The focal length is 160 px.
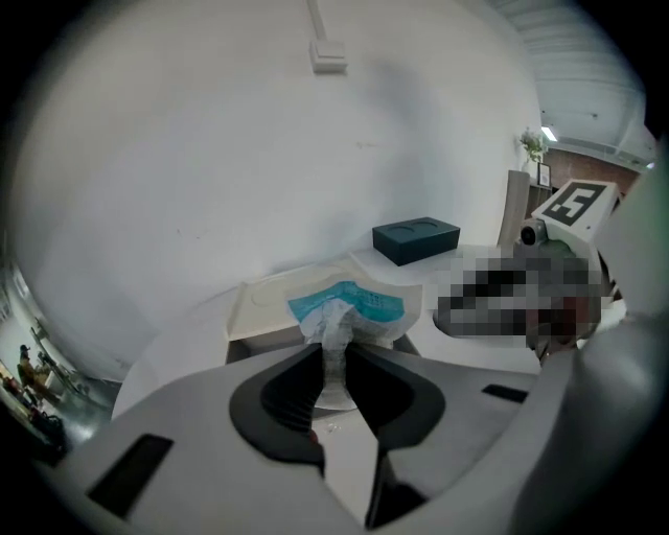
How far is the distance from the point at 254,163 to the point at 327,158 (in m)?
0.189

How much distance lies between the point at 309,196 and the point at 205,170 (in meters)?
0.288

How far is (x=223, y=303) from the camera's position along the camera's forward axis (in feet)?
1.336

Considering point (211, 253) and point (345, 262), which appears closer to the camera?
point (345, 262)

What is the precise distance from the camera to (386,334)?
9.7 cm

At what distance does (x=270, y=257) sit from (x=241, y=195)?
0.627 ft

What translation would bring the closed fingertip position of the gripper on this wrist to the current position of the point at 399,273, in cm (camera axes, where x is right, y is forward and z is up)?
(15.8, 27.5, 3.9)

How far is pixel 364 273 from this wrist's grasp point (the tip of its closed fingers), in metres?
0.169

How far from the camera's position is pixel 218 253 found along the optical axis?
0.404 metres

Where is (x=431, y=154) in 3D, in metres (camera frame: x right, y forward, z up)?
(0.332, 0.425, 0.392)

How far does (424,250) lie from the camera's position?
1.326 feet

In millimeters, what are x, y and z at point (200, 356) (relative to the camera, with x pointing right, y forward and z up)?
(-284, 247, -189)

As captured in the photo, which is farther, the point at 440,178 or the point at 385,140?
the point at 440,178

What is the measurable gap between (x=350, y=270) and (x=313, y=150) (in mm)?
325

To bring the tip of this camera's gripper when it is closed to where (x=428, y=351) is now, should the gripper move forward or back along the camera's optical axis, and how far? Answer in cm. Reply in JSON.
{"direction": "forward", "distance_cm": 9.5}

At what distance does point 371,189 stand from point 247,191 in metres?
0.349

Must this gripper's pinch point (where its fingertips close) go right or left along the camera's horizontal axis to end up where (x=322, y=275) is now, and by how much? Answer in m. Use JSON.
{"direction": "left", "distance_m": 0.031}

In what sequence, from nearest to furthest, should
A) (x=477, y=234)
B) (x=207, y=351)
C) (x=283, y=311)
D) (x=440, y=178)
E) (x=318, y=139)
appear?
(x=283, y=311)
(x=207, y=351)
(x=318, y=139)
(x=440, y=178)
(x=477, y=234)

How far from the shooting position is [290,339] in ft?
0.790

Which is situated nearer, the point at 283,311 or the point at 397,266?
the point at 283,311

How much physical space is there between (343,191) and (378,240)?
18.2 centimetres

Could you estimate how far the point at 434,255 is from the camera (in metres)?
0.423

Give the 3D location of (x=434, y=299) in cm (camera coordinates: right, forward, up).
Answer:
(20.4, 28.9, -6.5)

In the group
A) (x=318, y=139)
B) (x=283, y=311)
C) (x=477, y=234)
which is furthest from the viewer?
(x=477, y=234)

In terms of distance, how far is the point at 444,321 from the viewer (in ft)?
0.788

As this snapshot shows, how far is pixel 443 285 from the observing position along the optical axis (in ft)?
1.029

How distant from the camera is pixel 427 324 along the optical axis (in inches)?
9.70
